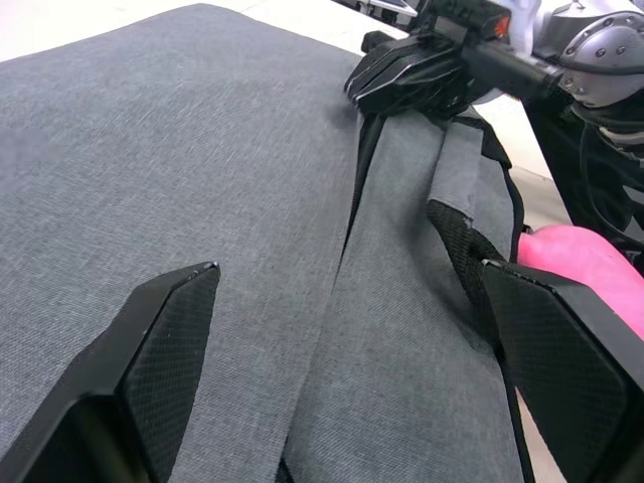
Given the surface at (x=501, y=197) and the surface at (x=383, y=265), return the one closer to the camera. Reply in plain English. -> Of the surface at (x=501, y=197) and the surface at (x=383, y=265), the lower depth value goes to the surface at (x=383, y=265).
Work out how far the surface at (x=286, y=102) is from the camera's viewpoint. Report lengths in mm. Reply in plain English. -> The photo places the surface at (x=286, y=102) at a depth of 231 millimetres.
Guess how far the surface at (x=6, y=133) is from the lens. Report lengths in mm. Reply in plain English. -> In camera coordinates, the surface at (x=6, y=133) has a depth of 147 millimetres.
i need the depth for the surface at (x=214, y=194)
Report lengths in mm. Reply in plain English. -> Relative to the camera, the surface at (x=214, y=194) sits at a depth of 158 millimetres.
Tell me the distance from the camera to the surface at (x=47, y=125). Report lengths in mm. Reply in plain English. -> Seen from the camera, the surface at (x=47, y=125) lies at a depth of 156 millimetres.
Any idea how far the surface at (x=383, y=265) is from the surface at (x=438, y=329)? Report lengths in mm. Reply in plain English. -> The surface at (x=438, y=329) lies at a distance from the surface at (x=383, y=265) of about 33 millimetres.
Find the depth of the surface at (x=438, y=329). Report lengths in mm. Reply in plain English. -> The estimated depth of the surface at (x=438, y=329) from the camera is 152 millimetres.
